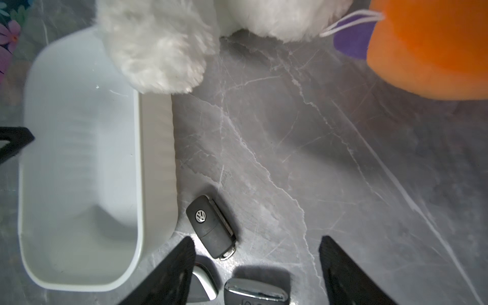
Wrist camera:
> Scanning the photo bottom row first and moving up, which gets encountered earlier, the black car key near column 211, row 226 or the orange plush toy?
the black car key
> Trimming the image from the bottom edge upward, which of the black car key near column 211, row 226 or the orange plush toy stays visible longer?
the orange plush toy
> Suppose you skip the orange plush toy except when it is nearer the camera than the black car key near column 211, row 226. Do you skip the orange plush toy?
no
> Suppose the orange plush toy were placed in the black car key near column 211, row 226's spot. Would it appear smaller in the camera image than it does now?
yes
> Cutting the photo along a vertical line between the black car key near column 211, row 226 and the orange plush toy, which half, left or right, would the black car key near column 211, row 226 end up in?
left
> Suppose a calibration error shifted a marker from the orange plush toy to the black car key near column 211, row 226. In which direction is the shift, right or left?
left
